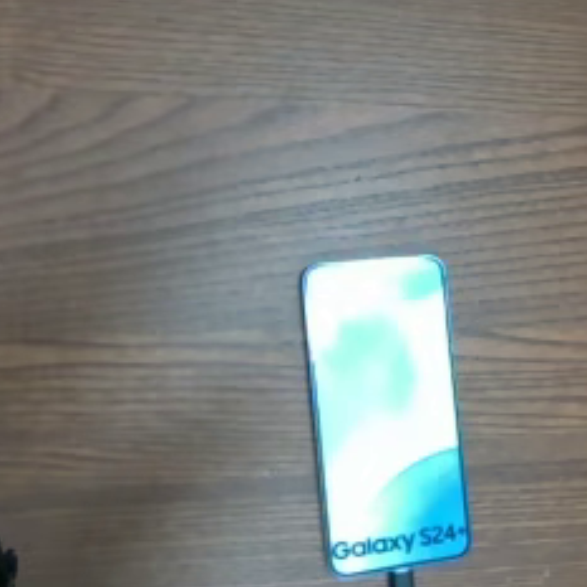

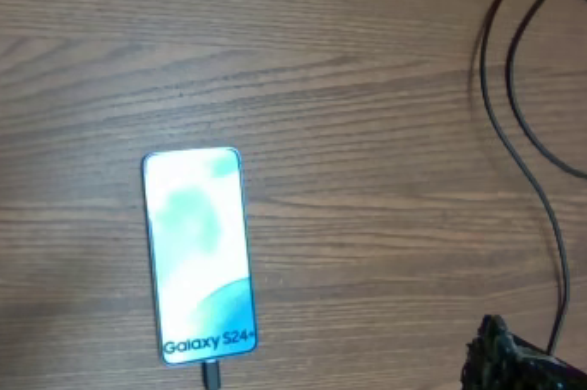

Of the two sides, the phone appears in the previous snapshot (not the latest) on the right.
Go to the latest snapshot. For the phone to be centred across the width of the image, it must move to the right.
